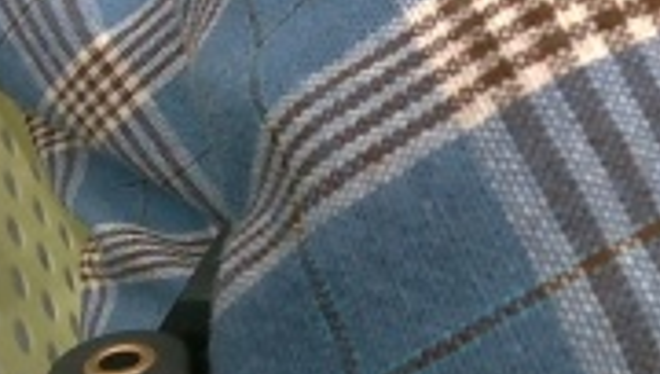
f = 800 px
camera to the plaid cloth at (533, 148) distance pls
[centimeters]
5.6 cm.

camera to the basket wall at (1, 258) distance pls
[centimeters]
20.5 cm.

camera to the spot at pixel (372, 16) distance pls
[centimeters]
6.4 cm.

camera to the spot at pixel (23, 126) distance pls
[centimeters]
24.8 cm.

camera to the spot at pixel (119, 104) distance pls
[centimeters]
10.9 cm.

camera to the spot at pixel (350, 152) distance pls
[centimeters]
6.3 cm.

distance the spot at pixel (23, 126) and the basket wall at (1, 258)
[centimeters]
5.6 cm.

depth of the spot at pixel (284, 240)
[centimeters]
6.7 cm.

